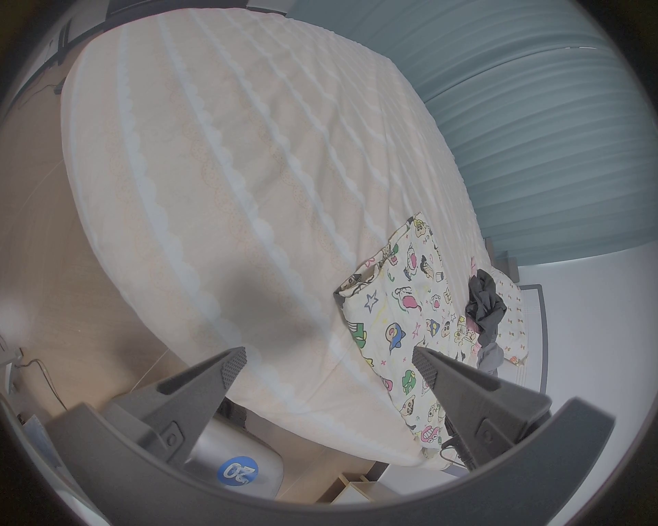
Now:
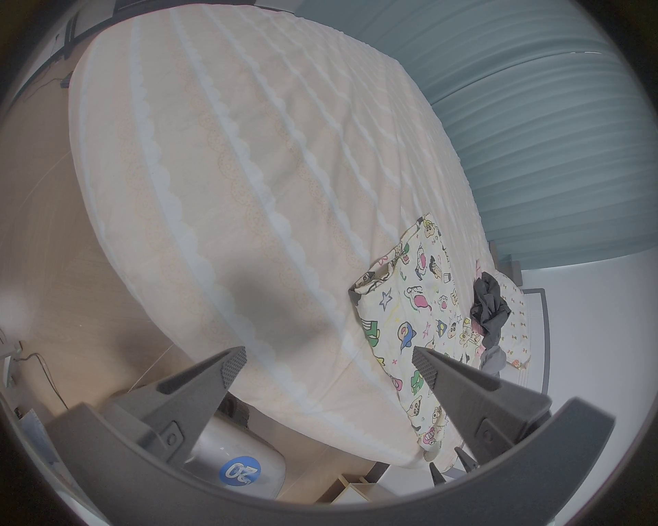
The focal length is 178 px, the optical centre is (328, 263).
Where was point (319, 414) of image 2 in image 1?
[308, 414]
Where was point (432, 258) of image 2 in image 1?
[423, 257]
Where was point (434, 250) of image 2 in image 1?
[426, 249]
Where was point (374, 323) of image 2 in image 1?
[360, 325]
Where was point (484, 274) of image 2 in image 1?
[480, 272]
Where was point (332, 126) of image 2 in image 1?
[318, 129]
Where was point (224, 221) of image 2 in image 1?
[209, 230]
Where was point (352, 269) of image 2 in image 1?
[338, 272]
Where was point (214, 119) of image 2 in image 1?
[198, 128]
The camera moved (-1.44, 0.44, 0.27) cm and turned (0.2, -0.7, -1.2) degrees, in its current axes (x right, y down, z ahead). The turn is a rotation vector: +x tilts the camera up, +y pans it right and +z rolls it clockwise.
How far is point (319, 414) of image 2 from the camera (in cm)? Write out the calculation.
Match in image 1: (308, 414)
Lens distortion: too large to triangulate
Depth ≈ 16.2 cm
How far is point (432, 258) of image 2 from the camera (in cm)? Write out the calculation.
Match in image 1: (423, 257)
Lens distortion: too large to triangulate
Depth ≈ 35.1 cm
